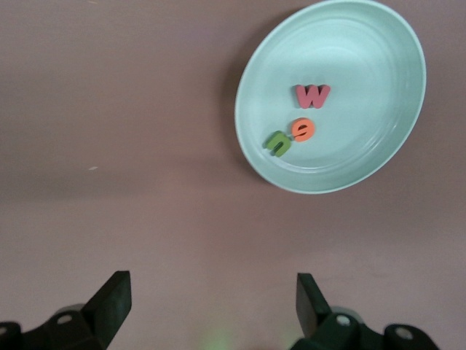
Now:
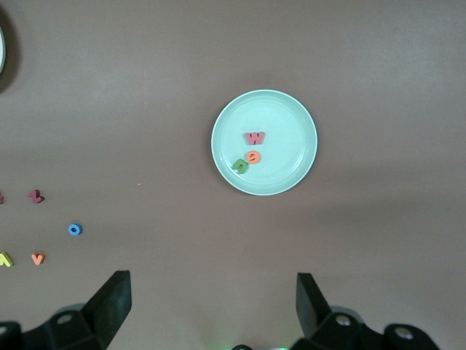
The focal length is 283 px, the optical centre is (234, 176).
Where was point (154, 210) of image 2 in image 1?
[124, 208]
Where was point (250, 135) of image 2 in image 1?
[306, 90]
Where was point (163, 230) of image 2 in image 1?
[140, 236]
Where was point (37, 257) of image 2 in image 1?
out of view
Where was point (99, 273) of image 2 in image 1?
[37, 294]
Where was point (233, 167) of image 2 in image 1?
[265, 144]
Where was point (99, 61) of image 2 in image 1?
out of view
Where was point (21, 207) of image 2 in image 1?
out of view
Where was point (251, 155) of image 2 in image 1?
[301, 127]
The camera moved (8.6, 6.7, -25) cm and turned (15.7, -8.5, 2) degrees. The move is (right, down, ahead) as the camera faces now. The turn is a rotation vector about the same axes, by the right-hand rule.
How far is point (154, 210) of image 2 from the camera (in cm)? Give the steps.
Match in image 1: (124, 208)
Lens distortion: small
With the camera's turn undone = (124, 208) rotated by (-15.7, 8.5, -2) degrees = (167, 291)
Disparity in y = 291 - 210 = 81 px
Pixels from centre = 291 - 176 = 115 px
Depth = (focal length × move down - pixels from centre × move ahead) / disparity = (283 × 6.7 - 115 × (-25)) / 81 = (1896.1 - (-2875)) / 81 = 4771.1 / 81 = 58.9 cm
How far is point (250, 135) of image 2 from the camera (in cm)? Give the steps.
Match in image 1: (306, 90)
Lens distortion: small
With the camera's turn undone = (306, 90) rotated by (-15.7, 8.5, -2) degrees = (347, 165)
Disparity in x = 347 - 250 = 97 px
Pixels from centre = 347 - 234 = 113 px
Depth = (focal length × move right - pixels from centre × move ahead) / disparity = (283 × 8.6 - 113 × (-25)) / 97 = (2433.8 - (-2825)) / 97 = 5258.8 / 97 = 54.2 cm
